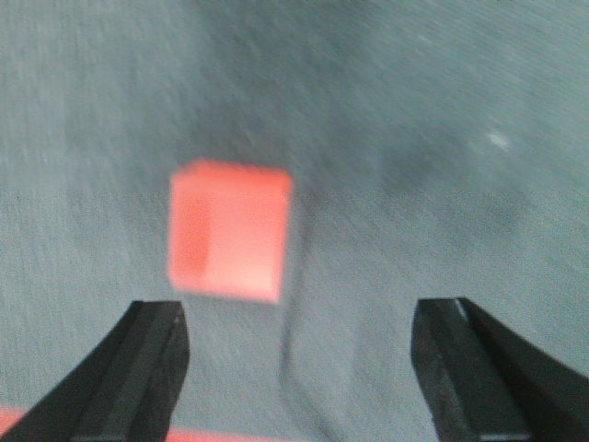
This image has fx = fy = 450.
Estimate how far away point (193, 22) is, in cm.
15.5
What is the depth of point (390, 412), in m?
0.188
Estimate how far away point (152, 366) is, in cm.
8.8
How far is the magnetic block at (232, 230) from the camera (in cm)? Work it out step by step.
Actual span ≈ 3.8 cm
Edge pixels: (170, 224), (285, 236)
Span in pixels = sqrt((285 - 170)^2 + (236 - 224)^2) = 116 px
Depth = focal length * actual span / span in pixels = 450 * 3.8 / 116 = 14.7 cm
